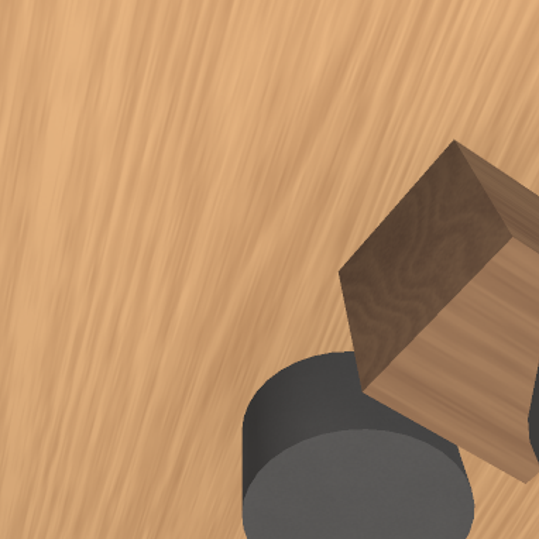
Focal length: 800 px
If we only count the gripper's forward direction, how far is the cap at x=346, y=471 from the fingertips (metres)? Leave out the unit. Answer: 0.067
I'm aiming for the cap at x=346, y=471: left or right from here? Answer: right
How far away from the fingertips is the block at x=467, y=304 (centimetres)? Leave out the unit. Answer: 7.2
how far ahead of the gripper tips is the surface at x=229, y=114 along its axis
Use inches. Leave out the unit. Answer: 3.7
